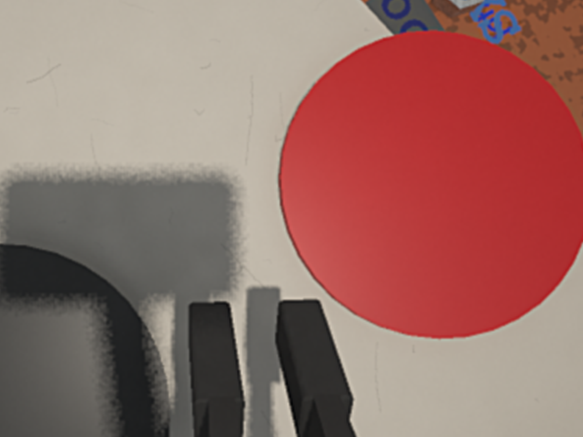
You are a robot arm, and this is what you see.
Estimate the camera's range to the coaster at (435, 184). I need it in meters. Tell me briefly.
From the viewpoint of this photo, the coaster at (435, 184) is 0.193 meters away.
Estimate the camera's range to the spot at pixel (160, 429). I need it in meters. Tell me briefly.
From the viewpoint of this photo, the spot at pixel (160, 429) is 0.168 meters away.
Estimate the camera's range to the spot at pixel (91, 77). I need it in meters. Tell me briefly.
From the viewpoint of this photo, the spot at pixel (91, 77) is 0.178 meters away.
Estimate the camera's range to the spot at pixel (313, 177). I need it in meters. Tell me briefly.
From the viewpoint of this photo, the spot at pixel (313, 177) is 0.185 meters away.
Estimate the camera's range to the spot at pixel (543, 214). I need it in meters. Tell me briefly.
From the viewpoint of this photo, the spot at pixel (543, 214) is 0.199 meters away.
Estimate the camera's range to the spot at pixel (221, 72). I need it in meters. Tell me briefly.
From the viewpoint of this photo, the spot at pixel (221, 72) is 0.186 meters away.
